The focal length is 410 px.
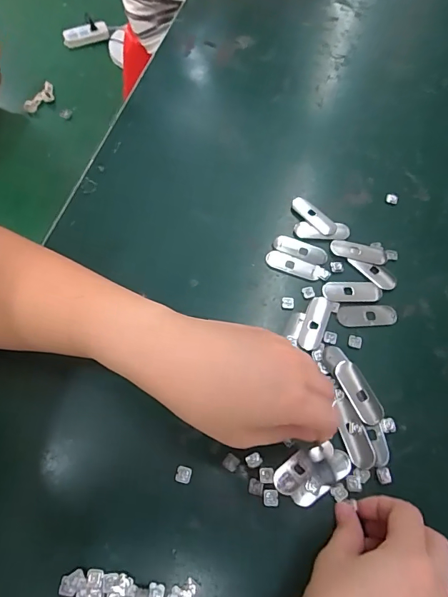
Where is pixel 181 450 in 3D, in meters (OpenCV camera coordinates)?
(-0.031, 0.113, 0.301)

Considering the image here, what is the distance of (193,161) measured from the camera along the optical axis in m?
0.423

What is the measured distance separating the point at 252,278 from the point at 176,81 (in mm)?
267

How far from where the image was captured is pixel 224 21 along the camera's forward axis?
51.3 cm

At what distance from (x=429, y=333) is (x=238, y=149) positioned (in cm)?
25.6

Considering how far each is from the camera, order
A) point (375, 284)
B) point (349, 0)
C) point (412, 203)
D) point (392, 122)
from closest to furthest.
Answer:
point (375, 284) → point (412, 203) → point (392, 122) → point (349, 0)

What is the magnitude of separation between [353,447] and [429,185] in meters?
0.275

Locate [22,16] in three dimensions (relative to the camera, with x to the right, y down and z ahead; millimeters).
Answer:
(-743, -1039, 1517)

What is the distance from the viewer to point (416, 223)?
0.390 metres

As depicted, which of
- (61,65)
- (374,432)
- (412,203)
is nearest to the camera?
(374,432)

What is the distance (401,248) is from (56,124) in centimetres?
130.7

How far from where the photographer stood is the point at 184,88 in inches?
18.28

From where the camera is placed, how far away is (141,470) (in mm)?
310

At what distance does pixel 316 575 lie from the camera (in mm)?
212

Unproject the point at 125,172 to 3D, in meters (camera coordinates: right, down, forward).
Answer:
(-0.099, -0.127, 0.412)

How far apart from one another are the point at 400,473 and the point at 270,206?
0.823ft

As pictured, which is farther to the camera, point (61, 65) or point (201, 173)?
point (61, 65)

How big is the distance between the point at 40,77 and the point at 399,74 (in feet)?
4.549

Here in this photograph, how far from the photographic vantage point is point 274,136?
432mm

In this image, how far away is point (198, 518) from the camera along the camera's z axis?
0.285 metres

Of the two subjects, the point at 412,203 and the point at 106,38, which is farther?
the point at 106,38

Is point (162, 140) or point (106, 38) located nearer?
point (162, 140)

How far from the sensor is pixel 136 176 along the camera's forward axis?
16.14 inches
